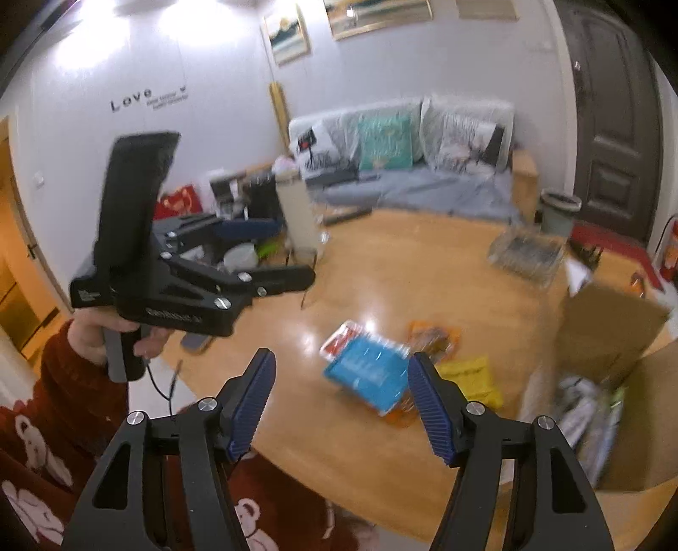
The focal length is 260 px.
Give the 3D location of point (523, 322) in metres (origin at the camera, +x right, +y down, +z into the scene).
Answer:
(0.297, 0.052, 0.339)

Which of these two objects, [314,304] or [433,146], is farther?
[433,146]

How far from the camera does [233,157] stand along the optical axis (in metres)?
1.775

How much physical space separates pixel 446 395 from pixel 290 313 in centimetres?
40.5

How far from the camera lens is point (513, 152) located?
1.081m

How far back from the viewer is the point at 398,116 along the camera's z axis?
1386 mm

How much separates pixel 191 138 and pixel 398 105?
1476 mm

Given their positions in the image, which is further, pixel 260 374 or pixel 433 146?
pixel 433 146

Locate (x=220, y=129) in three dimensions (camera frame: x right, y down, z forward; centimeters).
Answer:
(-91.9, -125.1, 159.9)

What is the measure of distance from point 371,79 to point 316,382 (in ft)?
6.514

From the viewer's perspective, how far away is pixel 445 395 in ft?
0.275

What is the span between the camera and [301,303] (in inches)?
19.16

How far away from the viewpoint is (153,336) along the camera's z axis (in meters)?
0.156

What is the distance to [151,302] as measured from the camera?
118 mm

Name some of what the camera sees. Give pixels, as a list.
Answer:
- open cardboard box (636, 382)

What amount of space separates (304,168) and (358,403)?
1.921 meters

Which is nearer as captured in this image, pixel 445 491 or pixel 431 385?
pixel 431 385

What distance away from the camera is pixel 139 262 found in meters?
0.123
